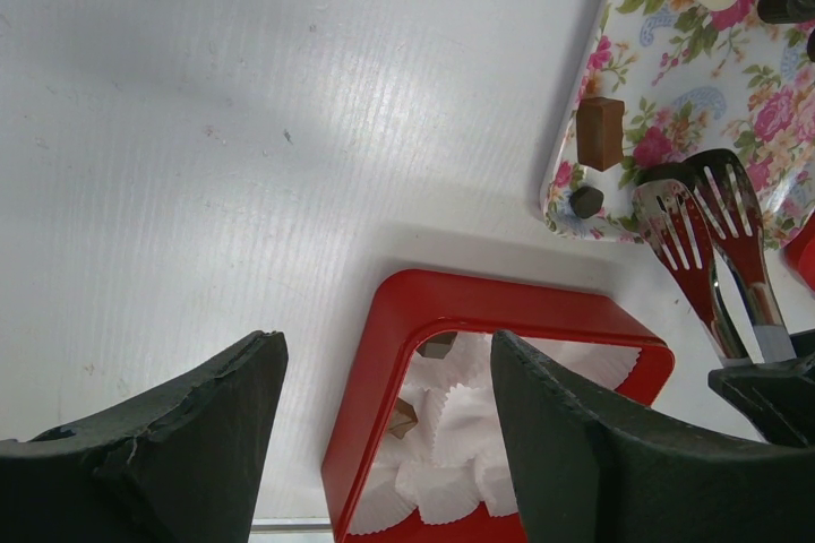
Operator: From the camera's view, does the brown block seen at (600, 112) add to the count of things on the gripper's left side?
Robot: no
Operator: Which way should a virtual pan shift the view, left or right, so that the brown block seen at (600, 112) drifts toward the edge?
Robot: left
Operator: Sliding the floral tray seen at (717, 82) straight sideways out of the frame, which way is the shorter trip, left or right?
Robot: right
